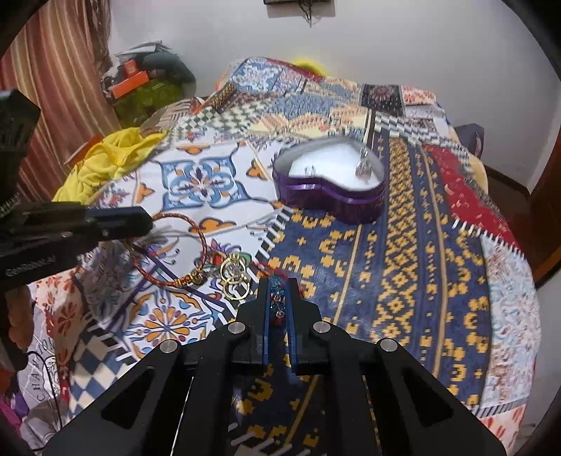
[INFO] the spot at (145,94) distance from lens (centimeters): 112.0
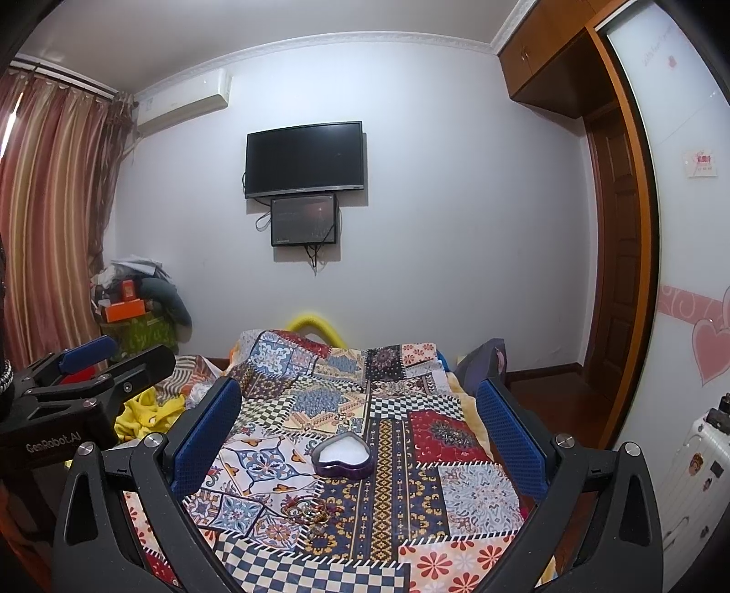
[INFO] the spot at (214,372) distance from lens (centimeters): 109.7
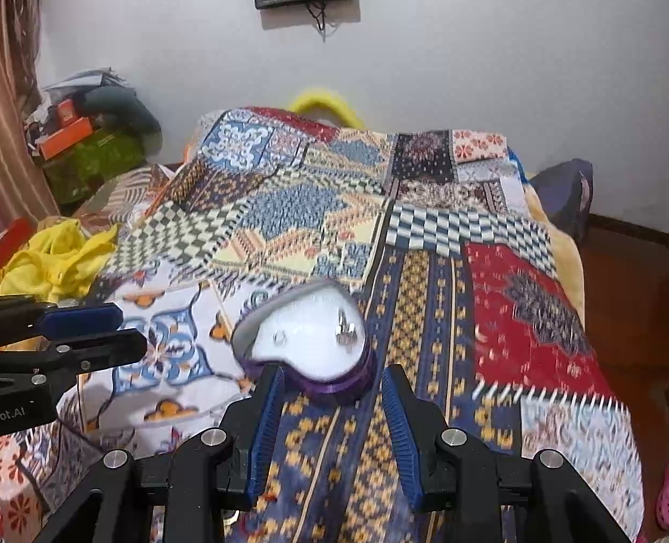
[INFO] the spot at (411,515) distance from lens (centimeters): 14.2
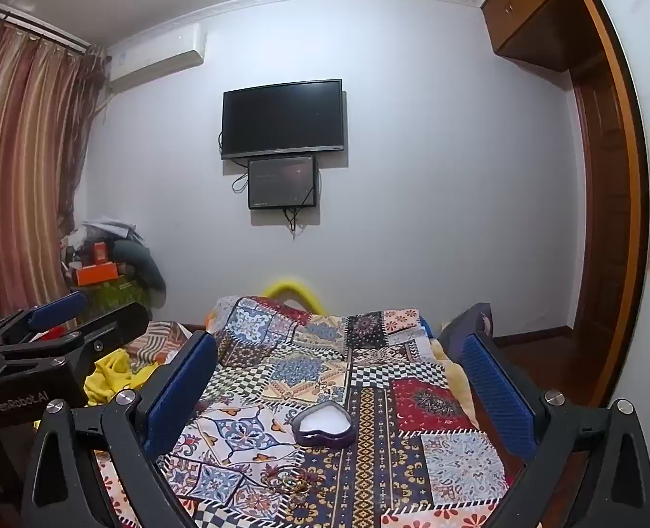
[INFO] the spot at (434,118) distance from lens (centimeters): 151.6
